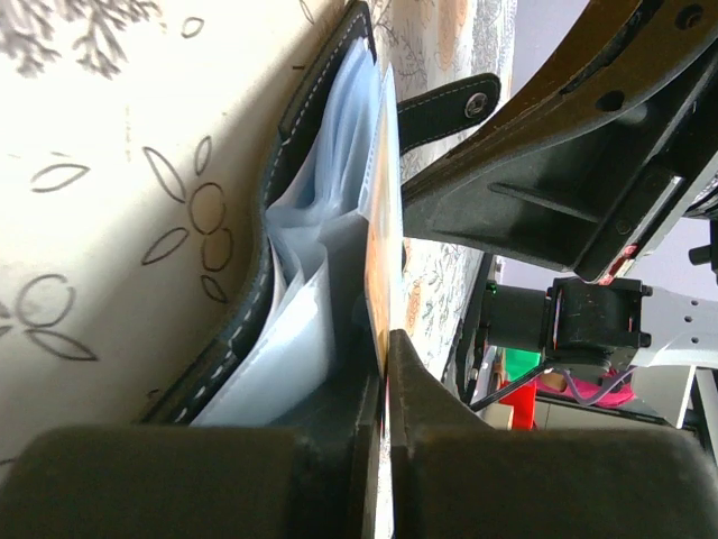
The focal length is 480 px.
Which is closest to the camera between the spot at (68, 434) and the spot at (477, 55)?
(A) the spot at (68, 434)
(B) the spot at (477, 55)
A
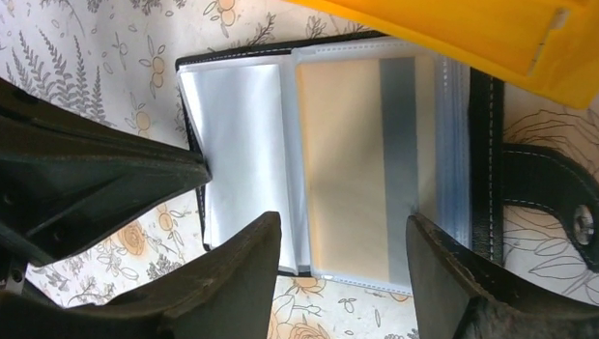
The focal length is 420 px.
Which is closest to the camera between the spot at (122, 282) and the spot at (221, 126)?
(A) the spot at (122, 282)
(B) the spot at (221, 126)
B
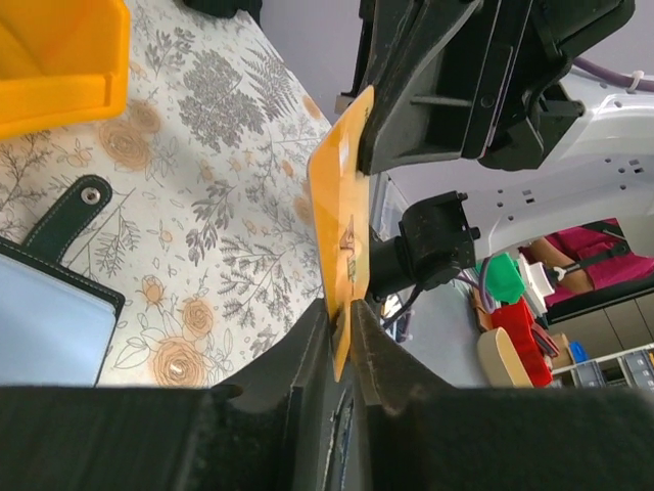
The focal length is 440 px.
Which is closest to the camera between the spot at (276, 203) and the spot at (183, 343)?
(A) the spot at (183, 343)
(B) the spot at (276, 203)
A
